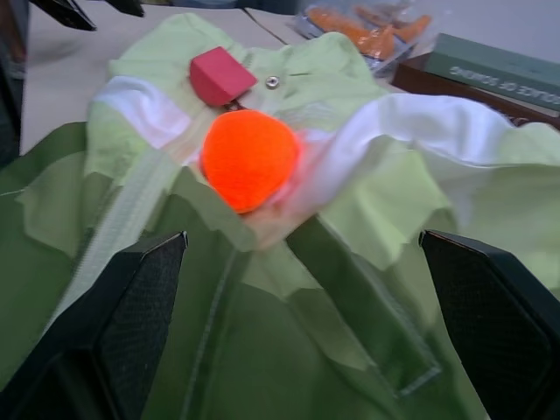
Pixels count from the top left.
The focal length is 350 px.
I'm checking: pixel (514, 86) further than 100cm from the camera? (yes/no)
no
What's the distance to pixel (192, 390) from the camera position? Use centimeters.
Maybe 11.5cm.
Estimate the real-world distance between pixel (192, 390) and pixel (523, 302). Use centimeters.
Best guess: 10.0cm.
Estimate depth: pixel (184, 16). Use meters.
0.358m or so.
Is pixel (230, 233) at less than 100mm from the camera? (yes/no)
no
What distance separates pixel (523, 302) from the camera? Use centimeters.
6.2cm.
